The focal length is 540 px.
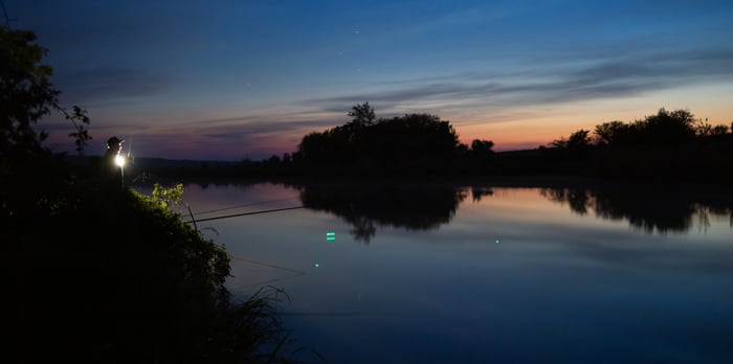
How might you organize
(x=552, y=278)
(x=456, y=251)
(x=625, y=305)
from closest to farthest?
1. (x=625, y=305)
2. (x=552, y=278)
3. (x=456, y=251)

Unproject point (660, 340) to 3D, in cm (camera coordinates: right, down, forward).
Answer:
(285, 154, 524)

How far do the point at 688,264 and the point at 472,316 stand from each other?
4801 mm

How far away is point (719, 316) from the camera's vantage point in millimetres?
5934

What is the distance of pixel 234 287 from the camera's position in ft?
23.9

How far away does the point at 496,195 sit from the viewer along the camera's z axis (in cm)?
2416

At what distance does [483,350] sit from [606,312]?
1985 millimetres

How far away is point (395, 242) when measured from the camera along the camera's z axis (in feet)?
36.6

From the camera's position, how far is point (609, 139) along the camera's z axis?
2264 inches

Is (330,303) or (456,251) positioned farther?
(456,251)

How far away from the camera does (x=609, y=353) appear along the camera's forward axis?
495 cm

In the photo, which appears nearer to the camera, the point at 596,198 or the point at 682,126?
the point at 596,198

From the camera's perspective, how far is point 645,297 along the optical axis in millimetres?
6766

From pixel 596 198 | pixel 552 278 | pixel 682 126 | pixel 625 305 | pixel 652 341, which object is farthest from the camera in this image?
pixel 682 126

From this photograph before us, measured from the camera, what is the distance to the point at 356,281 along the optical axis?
775 centimetres

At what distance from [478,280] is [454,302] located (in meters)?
1.26

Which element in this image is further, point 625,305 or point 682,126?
point 682,126

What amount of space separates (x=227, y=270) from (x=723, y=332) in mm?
5252

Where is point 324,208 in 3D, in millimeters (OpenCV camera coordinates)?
(-1477, 930, 18828)

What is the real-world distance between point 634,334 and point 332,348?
119 inches

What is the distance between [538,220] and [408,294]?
353 inches

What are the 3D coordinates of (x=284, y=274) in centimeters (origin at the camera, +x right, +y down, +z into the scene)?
(-126, 142, 828)

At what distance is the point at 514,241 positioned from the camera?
11297 mm
